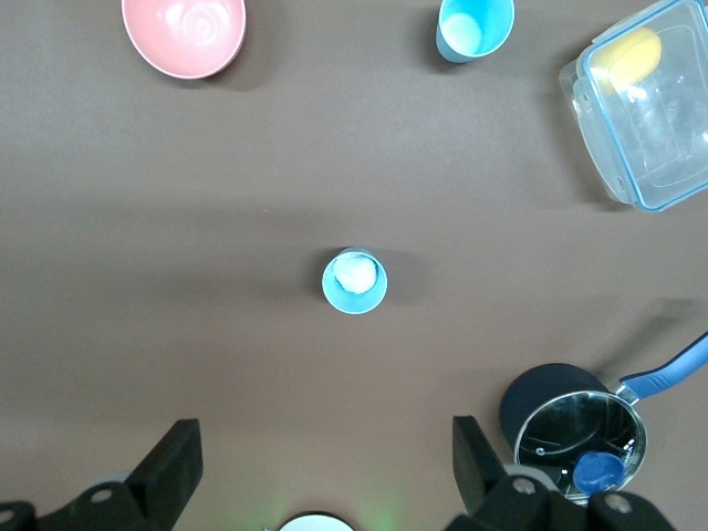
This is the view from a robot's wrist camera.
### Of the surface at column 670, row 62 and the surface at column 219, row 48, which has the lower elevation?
surface at column 219, row 48

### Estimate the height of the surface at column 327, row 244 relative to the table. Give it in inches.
0.0

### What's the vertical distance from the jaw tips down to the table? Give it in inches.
16.7

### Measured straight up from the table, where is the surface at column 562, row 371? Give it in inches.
1.1

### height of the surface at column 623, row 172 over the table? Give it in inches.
2.7

